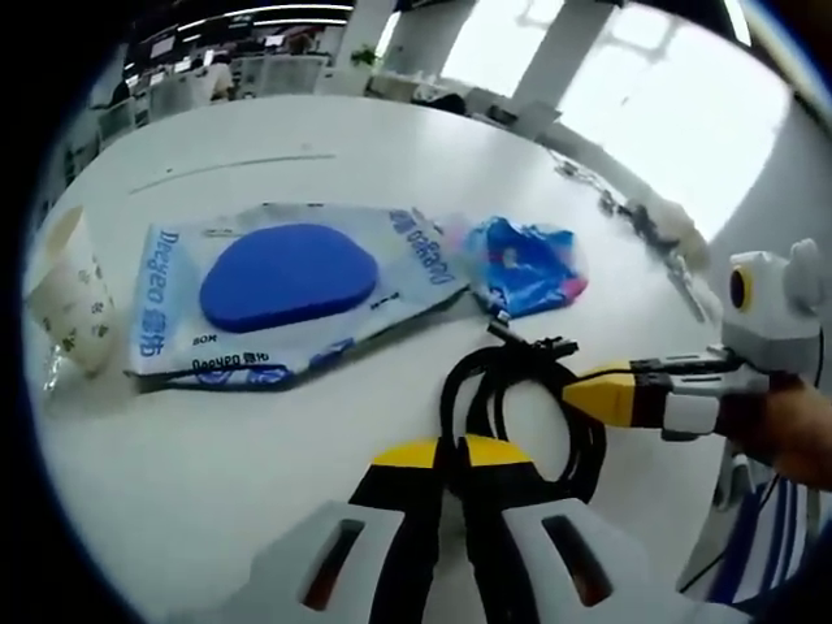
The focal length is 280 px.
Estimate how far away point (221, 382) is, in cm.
9.6
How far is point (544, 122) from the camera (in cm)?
144.3
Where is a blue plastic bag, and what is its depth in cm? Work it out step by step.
Position in the image: (524, 265)
Edges: (515, 225), (537, 312)
Size in pixels = √((537 - 515)² + (312 - 225)²) = 90 px
Physical size ≈ 7.1 cm
Distance = focal length · physical size / size in pixels = 280 · 7.1 / 90 = 22.1 cm
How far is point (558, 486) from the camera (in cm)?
12.1
